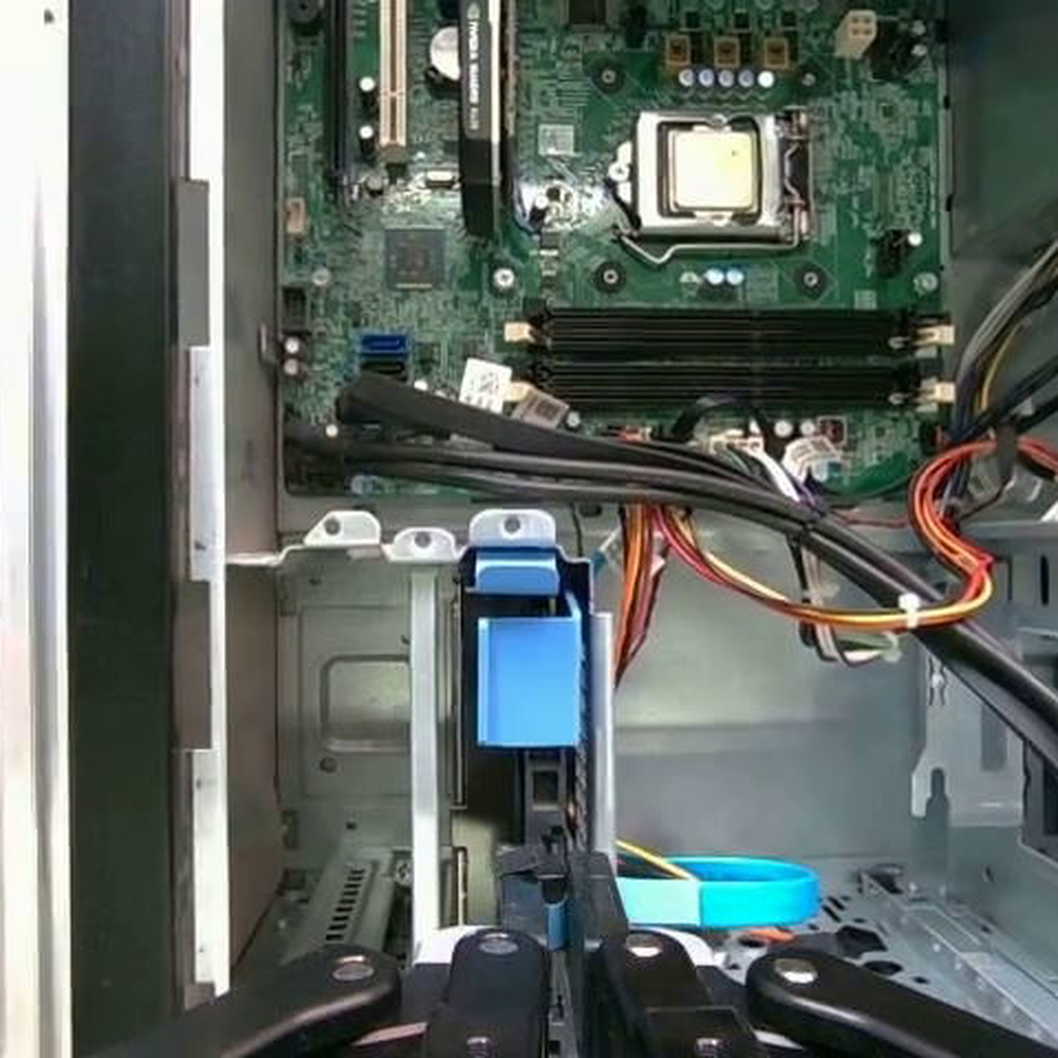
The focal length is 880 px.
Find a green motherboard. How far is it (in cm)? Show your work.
Pixel: (397, 287)
Edge pixels: (283, 216), (942, 216)
Size in the image = 942 − 283 = 659 px
Physical size ≈ 24.5 cm
Distance = focal length × physical size / size in the image = 880 × 24.5 / 659 = 32.7 cm
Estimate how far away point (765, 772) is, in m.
0.336
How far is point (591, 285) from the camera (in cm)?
31.9
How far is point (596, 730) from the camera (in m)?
0.188
